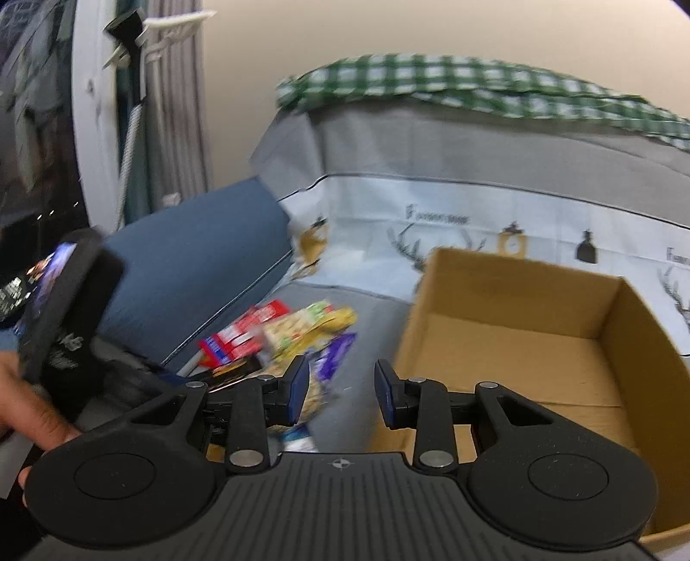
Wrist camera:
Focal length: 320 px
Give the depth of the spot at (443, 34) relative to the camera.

0.571 meters

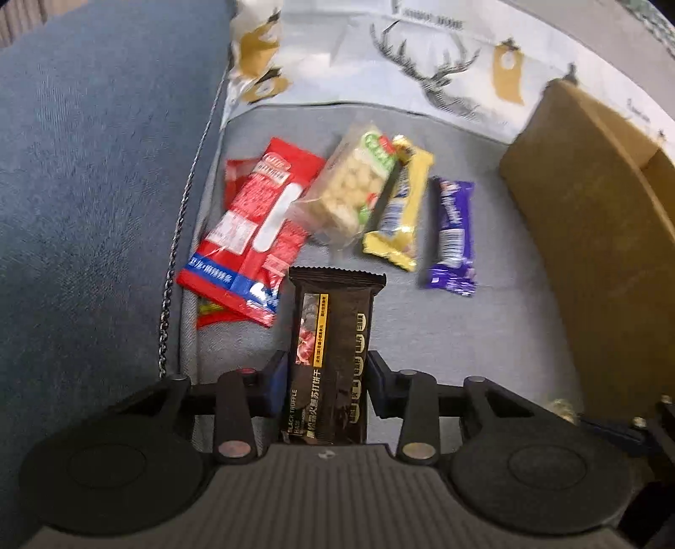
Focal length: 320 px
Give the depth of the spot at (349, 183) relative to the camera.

0.202 meters

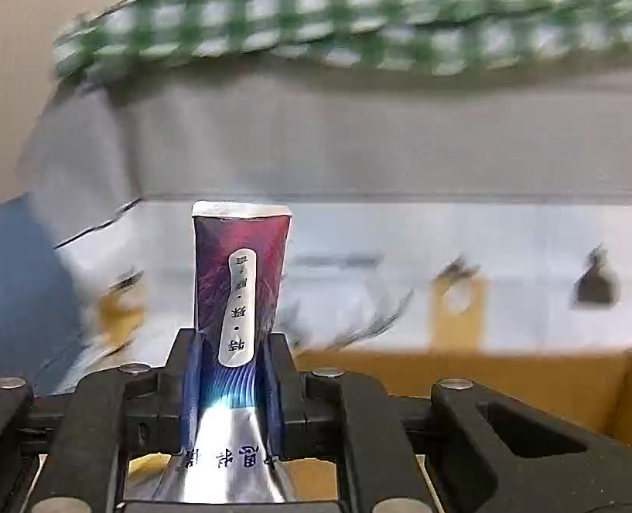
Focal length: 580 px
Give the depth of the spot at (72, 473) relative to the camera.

0.062 meters

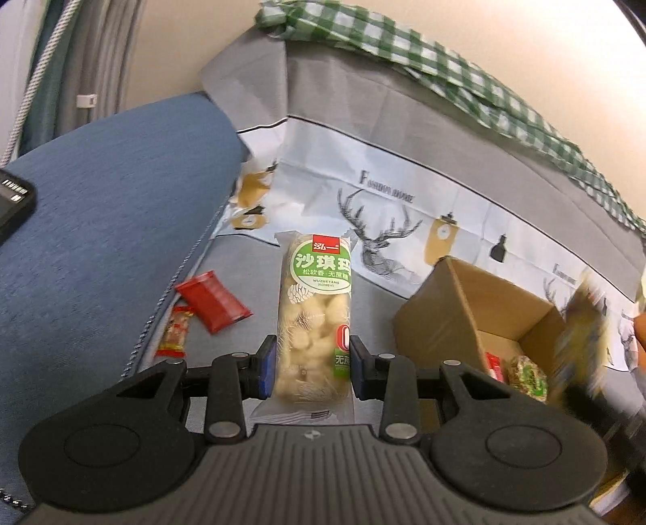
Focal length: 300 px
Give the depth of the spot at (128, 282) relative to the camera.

0.184 meters

